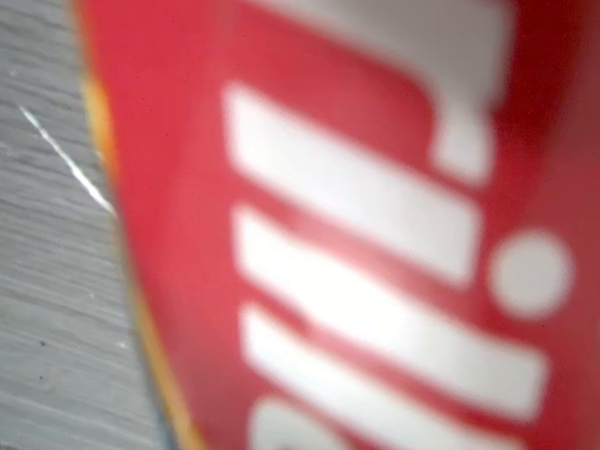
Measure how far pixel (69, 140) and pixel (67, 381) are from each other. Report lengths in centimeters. ~7.5 centimeters
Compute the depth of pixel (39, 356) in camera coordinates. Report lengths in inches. ~5.8 inches
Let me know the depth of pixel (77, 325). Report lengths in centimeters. ~13.5 centimeters
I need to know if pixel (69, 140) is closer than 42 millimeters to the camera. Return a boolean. false
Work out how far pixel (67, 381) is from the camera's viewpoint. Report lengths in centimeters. ~15.0 centimeters
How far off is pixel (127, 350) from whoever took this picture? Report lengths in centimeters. ~13.4 centimeters
